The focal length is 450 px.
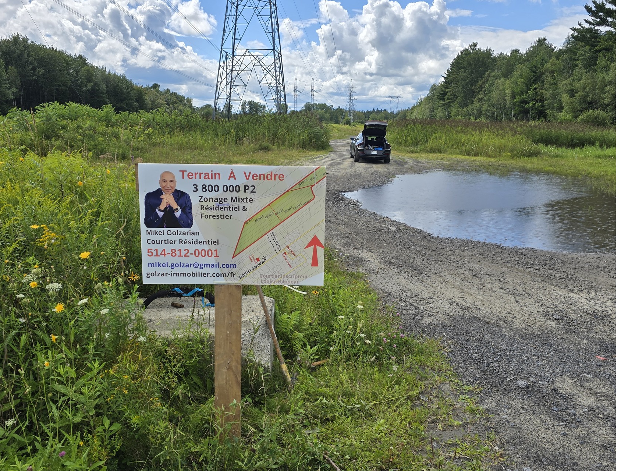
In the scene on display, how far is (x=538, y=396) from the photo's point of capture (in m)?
3.34

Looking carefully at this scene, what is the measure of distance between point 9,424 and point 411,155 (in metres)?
23.7

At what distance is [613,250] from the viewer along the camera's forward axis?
7.57 meters

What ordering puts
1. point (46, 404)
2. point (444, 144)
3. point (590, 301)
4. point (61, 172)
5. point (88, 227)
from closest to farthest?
point (46, 404)
point (88, 227)
point (61, 172)
point (590, 301)
point (444, 144)

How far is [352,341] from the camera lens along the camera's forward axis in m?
3.74

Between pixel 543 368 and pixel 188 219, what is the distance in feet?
10.1

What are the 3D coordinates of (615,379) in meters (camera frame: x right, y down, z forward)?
(2.34, 1.12, 3.56)

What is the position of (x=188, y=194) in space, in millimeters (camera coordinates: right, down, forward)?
(-705, -232, 2501)

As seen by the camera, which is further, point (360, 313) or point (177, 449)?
point (360, 313)

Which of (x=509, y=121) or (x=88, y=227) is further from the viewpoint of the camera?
(x=509, y=121)

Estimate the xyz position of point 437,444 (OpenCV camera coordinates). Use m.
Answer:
(0.74, 1.25, 2.72)

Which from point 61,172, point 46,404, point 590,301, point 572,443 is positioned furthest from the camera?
point 590,301

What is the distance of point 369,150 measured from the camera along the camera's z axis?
19.6m

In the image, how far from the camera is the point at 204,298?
349 centimetres

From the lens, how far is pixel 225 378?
253 centimetres

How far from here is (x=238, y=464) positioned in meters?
2.27

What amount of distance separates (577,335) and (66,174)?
5.06m

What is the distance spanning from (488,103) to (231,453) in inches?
3447

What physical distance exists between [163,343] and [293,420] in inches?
36.9

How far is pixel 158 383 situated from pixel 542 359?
3.15 m

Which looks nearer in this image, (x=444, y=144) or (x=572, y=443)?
(x=572, y=443)

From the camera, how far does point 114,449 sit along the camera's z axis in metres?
2.10

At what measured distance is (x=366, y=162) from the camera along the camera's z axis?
20.1m
